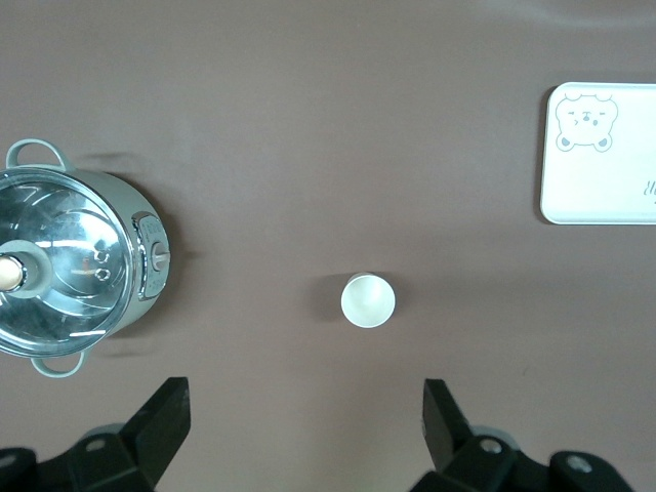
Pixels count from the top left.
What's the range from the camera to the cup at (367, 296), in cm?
58.4 cm
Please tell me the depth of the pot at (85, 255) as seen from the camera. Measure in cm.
55.9 cm
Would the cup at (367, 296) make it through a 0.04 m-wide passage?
no
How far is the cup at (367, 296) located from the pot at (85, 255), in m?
0.407 m
